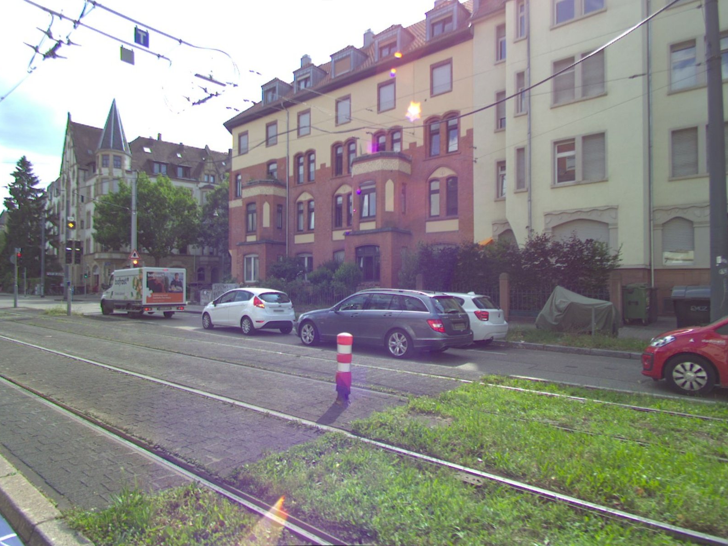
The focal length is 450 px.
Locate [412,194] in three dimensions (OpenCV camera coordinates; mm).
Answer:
(2782, -4435, 26598)

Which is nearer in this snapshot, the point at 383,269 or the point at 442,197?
the point at 383,269

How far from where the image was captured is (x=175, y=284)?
20.1 metres

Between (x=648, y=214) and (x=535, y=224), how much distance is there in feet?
13.7

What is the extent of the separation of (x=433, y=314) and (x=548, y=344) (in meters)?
4.75

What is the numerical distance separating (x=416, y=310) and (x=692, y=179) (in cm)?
1545

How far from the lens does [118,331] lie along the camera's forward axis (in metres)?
13.5

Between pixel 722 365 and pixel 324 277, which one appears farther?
pixel 324 277

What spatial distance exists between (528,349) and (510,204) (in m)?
11.2

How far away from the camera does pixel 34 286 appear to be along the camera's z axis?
5748 centimetres

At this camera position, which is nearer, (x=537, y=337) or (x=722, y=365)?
(x=722, y=365)

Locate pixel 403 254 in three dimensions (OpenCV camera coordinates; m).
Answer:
(1.88, -0.89, 22.40)

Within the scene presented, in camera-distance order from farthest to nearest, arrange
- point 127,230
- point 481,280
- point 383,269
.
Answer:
point 127,230 > point 383,269 > point 481,280

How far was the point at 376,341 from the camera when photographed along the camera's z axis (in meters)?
9.95

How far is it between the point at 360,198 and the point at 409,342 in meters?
18.0

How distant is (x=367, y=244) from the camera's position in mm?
25977

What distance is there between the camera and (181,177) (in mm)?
62289

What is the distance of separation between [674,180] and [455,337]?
1513 centimetres

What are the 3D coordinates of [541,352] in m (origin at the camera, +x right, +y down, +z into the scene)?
(4.21, 1.85, 11.17)

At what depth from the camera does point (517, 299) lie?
17.0 meters

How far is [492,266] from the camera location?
17.5 meters

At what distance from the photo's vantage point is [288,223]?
32908mm

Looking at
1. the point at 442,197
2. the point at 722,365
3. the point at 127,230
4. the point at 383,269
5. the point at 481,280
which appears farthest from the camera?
the point at 127,230
